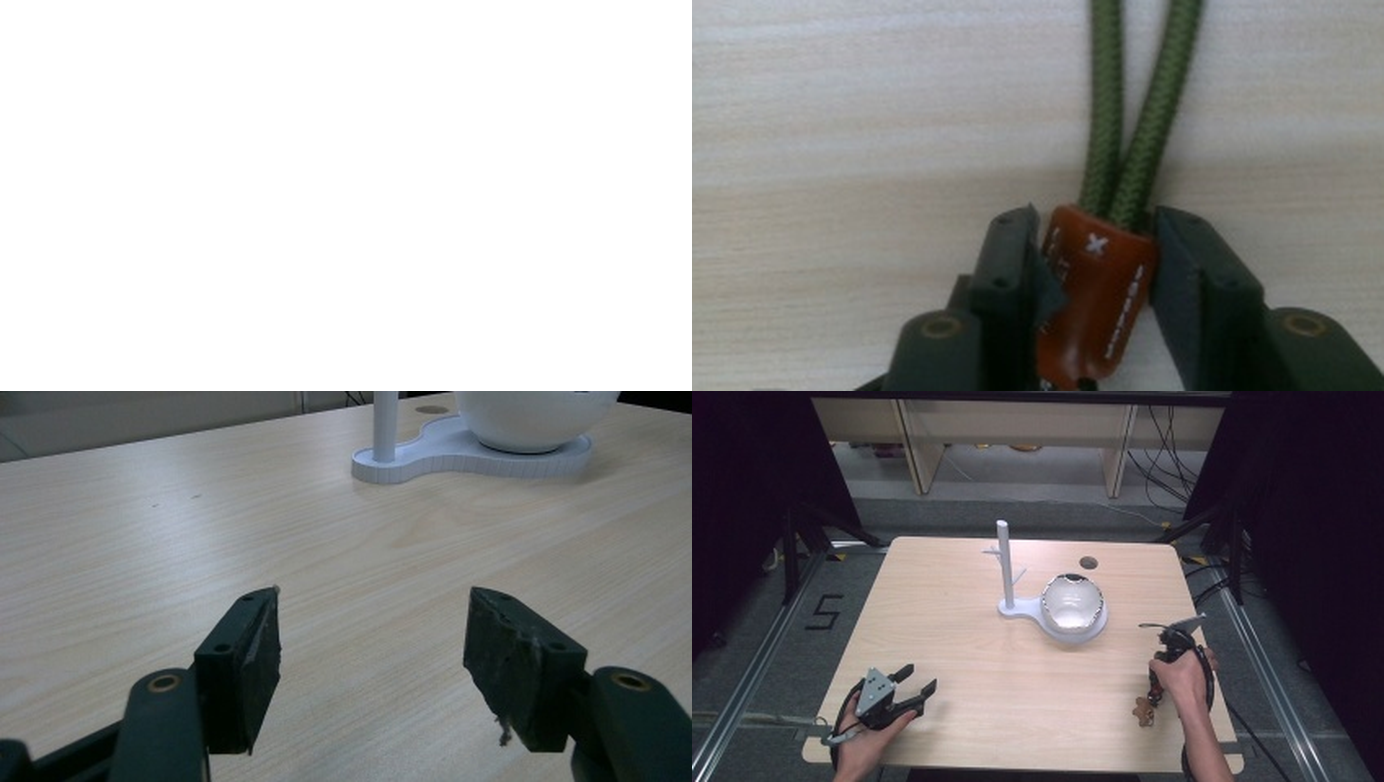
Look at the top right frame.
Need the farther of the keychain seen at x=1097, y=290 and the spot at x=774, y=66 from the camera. spot at x=774, y=66
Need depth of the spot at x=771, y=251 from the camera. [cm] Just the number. 12.9
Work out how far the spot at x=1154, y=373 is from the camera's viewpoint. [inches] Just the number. 4.9
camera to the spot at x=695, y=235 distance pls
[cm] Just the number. 13.0
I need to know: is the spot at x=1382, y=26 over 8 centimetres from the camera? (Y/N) Y.
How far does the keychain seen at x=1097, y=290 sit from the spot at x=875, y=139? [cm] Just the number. 6.7
